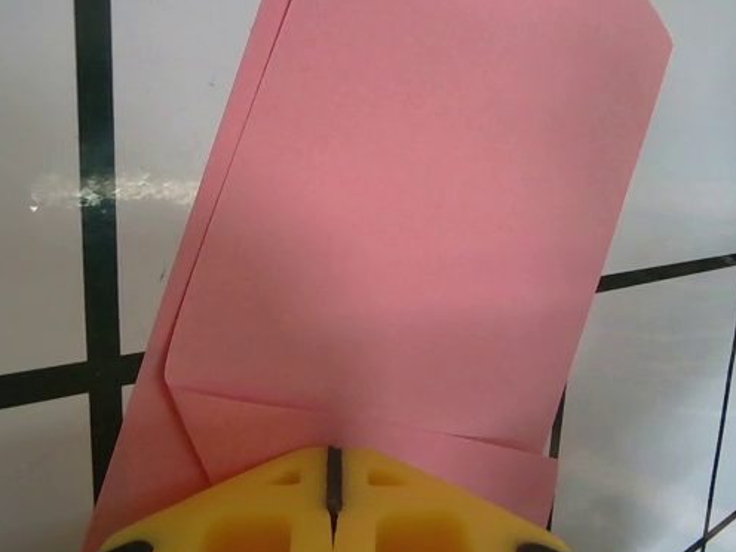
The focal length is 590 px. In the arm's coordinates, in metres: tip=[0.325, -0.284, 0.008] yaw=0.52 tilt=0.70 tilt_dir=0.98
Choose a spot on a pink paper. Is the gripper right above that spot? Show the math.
Pink paper: at (405, 245)
Where the gripper would land: (326, 471)
Gap right in the image ≈ 0.015 m
Gap up in the image ≈ 0.036 m
Image right, in the arm's axes = (cos(yaw), sin(yaw)) = (cos(0.52), sin(0.52)) = (0.868, 0.497)
Image up, in the arm's axes = (-sin(yaw), cos(yaw)) = (-0.497, 0.868)
Move = gap right * image right + gap up * image up = 0.015 * (0.868, 0.497) + 0.036 * (-0.497, 0.868) = (-0.005, 0.039) m
New position = tip + move = (0.325, -0.284) + (-0.005, 0.039) = (0.320, -0.245) m
Length of the move = sqrt((-0.005)^2 + 0.039^2) = 0.039 m
Lined up (within 0.02 m)? 0.039 >= 0.02, so no
